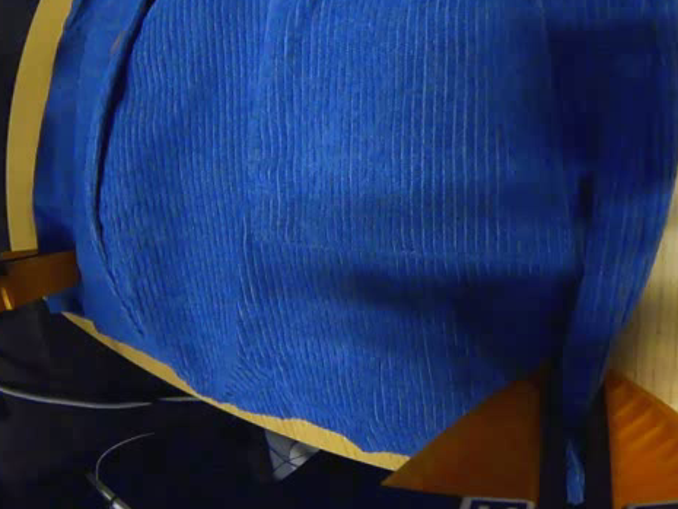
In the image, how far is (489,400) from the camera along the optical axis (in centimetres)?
11.6

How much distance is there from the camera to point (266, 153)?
0.533 ft

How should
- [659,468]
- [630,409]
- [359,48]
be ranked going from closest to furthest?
[659,468] → [630,409] → [359,48]

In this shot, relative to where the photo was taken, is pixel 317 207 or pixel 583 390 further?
pixel 317 207

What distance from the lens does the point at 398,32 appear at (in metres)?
0.13

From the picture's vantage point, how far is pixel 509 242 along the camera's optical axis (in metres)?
0.12

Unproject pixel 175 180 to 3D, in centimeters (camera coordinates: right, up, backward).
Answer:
(-7.0, 3.0, -18.3)

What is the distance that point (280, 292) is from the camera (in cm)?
16.8

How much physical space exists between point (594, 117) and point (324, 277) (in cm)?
10.1

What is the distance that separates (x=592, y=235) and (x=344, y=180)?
0.252ft

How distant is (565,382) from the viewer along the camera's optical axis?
4.48 inches

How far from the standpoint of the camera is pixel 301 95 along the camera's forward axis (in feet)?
0.49

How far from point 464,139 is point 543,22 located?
0.04 m

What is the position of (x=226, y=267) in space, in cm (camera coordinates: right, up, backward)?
(-4.5, -0.7, -18.1)

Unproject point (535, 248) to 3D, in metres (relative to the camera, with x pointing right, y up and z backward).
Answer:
(0.051, 0.001, -0.113)

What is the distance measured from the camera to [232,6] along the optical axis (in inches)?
6.28

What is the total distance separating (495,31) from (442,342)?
10.3 cm

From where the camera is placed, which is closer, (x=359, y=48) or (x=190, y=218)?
(x=359, y=48)

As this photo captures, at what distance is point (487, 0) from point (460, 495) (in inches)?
5.48

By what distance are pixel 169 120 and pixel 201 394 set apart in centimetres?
13.2

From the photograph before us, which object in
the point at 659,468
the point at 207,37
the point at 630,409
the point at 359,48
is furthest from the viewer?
the point at 207,37

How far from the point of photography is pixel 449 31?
0.383 feet

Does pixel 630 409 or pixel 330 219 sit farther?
pixel 330 219
